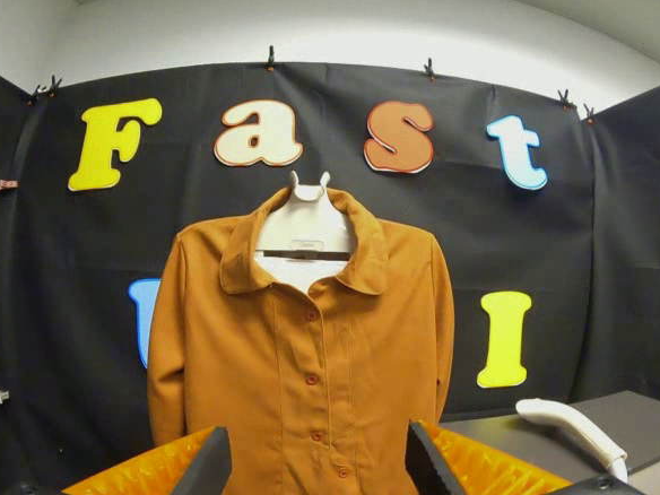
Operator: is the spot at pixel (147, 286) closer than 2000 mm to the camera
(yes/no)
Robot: yes
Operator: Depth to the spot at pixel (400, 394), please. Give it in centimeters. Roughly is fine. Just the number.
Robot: 46
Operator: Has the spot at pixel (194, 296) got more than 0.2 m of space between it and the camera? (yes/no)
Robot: yes
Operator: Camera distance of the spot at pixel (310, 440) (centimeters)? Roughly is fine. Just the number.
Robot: 43
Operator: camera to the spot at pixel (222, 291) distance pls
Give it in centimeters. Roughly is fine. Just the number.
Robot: 48
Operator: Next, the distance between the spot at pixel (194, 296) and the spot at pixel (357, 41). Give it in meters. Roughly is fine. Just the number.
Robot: 1.12
